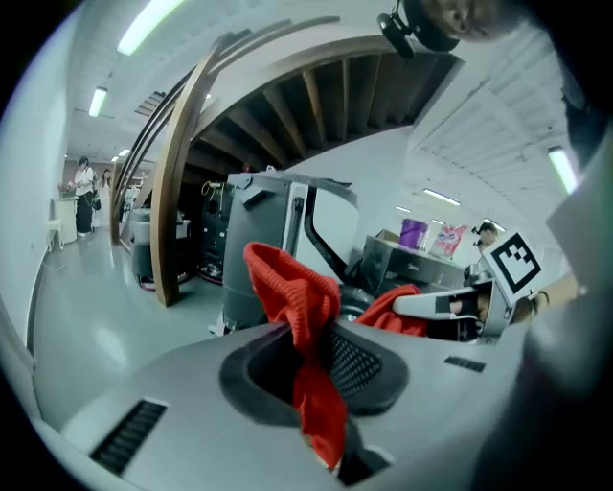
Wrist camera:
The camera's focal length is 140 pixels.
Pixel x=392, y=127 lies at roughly 1444 millimeters from the camera.
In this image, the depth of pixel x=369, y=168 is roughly 1667 millimeters.
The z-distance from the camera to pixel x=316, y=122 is 1109 millimeters.
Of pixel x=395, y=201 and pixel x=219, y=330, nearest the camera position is pixel x=219, y=330.
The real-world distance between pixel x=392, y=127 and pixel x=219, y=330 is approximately 2812 millimeters.
